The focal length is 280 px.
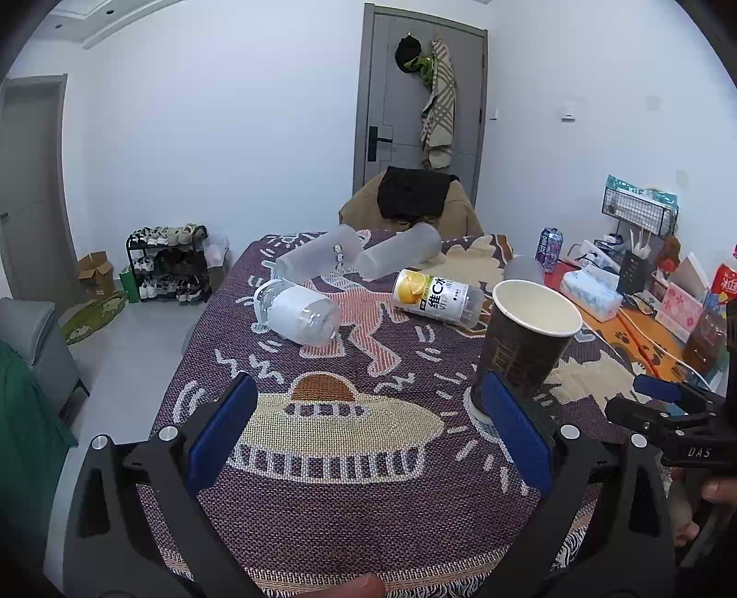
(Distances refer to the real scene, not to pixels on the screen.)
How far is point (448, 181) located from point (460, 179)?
903 millimetres

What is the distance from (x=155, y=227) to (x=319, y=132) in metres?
1.377

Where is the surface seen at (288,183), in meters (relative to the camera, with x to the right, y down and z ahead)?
(-0.528, -0.731, 1.708)

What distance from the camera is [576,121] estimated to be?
0.846 meters

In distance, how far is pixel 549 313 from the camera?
23.3 cm

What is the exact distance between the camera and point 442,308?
39.2cm

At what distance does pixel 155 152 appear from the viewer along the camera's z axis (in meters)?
1.379

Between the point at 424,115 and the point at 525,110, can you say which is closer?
the point at 525,110

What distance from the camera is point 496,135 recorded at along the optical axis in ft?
4.971

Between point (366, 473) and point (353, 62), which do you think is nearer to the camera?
point (366, 473)

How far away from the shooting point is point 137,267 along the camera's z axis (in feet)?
5.135

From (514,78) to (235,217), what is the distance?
2.065 m

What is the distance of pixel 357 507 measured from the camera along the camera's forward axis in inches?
7.13

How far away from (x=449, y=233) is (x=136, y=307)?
223.7 cm

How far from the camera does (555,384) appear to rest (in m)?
0.303

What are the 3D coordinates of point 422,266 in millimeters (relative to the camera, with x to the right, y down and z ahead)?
(117, -62, 608)

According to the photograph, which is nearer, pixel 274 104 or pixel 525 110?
pixel 525 110

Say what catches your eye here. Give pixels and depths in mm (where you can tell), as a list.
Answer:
- clear bottle (295, 313)
- cup (525, 345): 193 mm
- yellow-labelled bottle (435, 295): 395 mm
